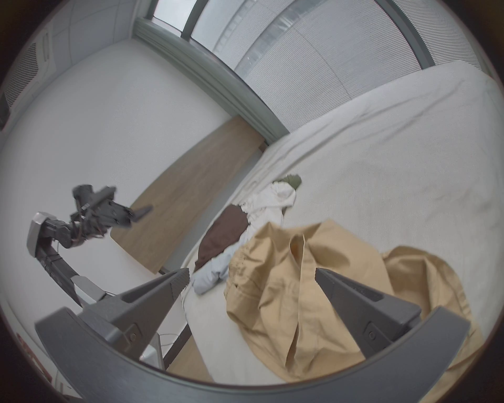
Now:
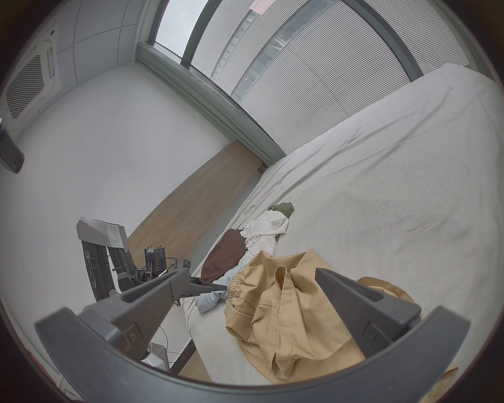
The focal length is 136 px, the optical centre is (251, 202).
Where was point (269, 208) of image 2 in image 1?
[274, 181]
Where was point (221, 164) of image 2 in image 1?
[220, 139]
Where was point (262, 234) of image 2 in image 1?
[267, 206]
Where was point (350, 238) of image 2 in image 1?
[371, 208]
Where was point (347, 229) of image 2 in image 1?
[366, 198]
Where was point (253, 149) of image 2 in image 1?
[255, 125]
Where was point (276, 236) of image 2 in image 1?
[283, 209]
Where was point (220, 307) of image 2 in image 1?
[219, 288]
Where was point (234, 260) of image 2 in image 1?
[235, 236]
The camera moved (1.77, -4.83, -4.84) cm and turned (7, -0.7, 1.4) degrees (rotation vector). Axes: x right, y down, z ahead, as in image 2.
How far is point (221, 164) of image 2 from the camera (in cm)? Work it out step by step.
Match in image 1: (220, 139)
Lens distortion: small
With the camera's turn undone = (220, 139) rotated by (-7, 0.7, -1.4) degrees = (222, 159)
Shift in y = 159 - 164 = -5 px, too small to triangulate
Depth by eye: about 120.8 cm
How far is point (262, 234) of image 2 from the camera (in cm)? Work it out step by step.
Match in image 1: (267, 206)
Lens distortion: small
With the camera's turn undone = (267, 206) rotated by (-7, 0.7, -1.4) degrees = (269, 222)
Shift in y = 222 - 234 = -12 px
Pixels from centre = 222 - 202 = 20 px
Depth = (focal length * move down - pixels from centre * move ahead) / shift = (136 * (-4.83) - 20 * (-4.84)) / (-12) = (-656.88 - (-96.8)) / (-12) = -560.08 / (-12) = 46.7 cm
